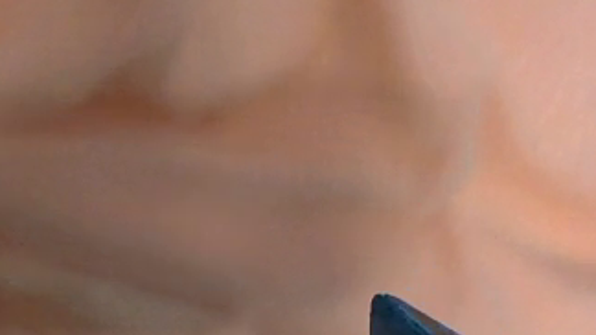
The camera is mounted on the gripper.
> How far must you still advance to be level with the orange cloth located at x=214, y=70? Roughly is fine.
Approximately 46 millimetres
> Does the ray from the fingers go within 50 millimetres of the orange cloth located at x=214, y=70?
Yep
